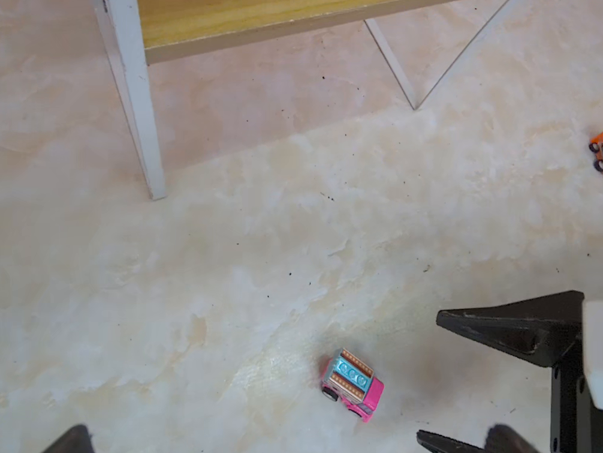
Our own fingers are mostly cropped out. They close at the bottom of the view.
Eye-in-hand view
lateral correction for the pink truck located at (349, 384)	4.3 centimetres to the right
forward gripper travel left to the pink truck located at (349, 384)	15.1 centimetres
